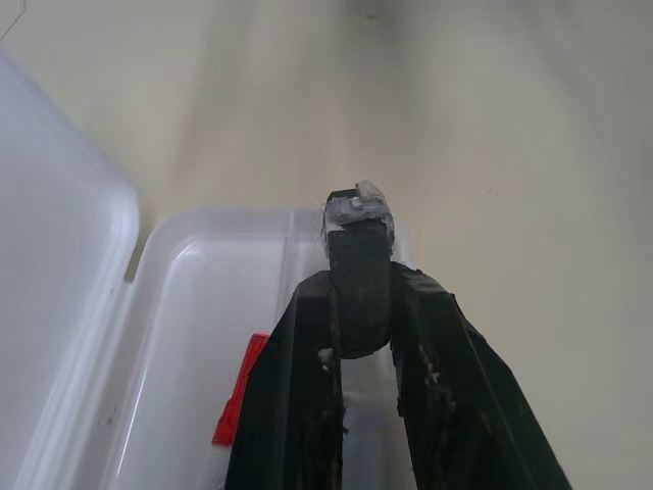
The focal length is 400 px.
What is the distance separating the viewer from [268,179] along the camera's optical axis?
0.554ft

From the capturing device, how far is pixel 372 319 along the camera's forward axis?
8.5 centimetres

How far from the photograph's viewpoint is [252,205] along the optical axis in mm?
162

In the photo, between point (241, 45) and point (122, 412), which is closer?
point (122, 412)

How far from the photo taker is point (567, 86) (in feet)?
0.615

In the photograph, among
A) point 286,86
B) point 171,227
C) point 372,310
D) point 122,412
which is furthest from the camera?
point 286,86

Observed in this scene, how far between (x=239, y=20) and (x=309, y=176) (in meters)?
0.127

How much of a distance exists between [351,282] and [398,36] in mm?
179

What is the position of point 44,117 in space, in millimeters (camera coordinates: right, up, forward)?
(-75, 35, 107)

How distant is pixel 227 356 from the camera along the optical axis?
0.131 m

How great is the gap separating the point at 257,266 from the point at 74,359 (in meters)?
0.062

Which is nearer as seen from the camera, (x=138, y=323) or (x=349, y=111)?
(x=138, y=323)

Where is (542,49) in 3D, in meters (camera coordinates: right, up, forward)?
(0.111, 0.101, 0.202)

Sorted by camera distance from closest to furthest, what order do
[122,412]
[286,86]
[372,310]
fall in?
[372,310] → [122,412] → [286,86]

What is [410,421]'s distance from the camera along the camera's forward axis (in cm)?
7.4

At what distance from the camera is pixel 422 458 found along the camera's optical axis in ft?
0.226

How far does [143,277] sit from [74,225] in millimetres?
31

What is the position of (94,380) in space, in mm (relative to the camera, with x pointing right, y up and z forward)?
(-69, -39, 121)

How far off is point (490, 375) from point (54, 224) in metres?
0.115

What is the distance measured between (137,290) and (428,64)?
0.555 ft

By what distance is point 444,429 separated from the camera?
0.063 m

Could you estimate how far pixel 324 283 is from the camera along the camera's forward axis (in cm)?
8.8

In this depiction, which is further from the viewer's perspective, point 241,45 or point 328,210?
point 241,45
